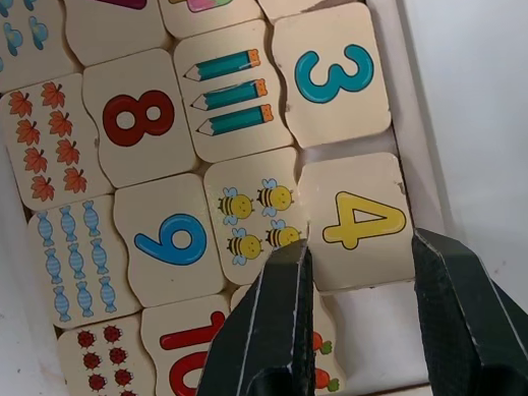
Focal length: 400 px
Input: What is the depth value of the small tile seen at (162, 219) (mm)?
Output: 114 millimetres.
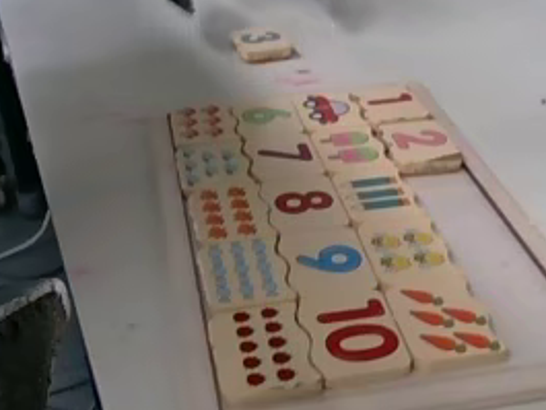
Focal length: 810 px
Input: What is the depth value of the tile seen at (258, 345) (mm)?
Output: 238 millimetres.
